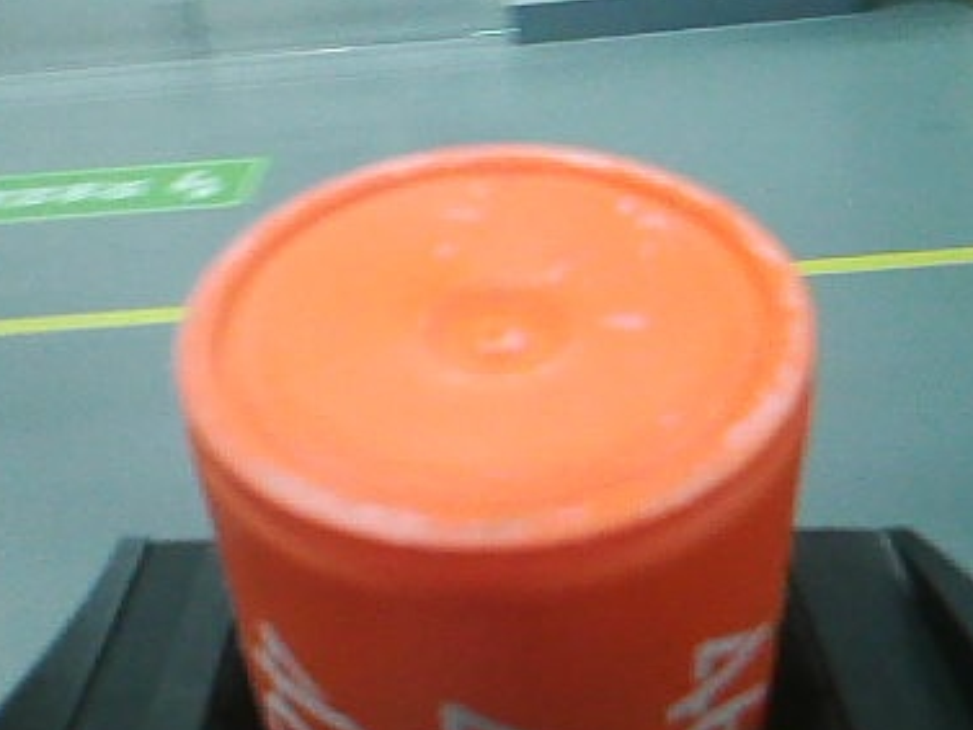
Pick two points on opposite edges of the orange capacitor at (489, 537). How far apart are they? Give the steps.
Actual size ≈ 3.7 cm
Endpoints: (218, 537), (791, 537)
Size in the image = 791 - 218 = 573 px
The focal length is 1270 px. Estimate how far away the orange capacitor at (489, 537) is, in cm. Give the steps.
Distance from the camera = focal length · actual size / size in the image = 1270 · 3.7 / 573 = 8.2 cm
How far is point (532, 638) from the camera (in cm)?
7.5
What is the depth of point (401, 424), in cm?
8.0
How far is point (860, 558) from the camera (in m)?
0.100
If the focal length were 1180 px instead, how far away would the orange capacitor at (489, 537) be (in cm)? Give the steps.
Distance from the camera = focal length · actual size / size in the image = 1180 · 3.7 / 573 = 7.6 cm
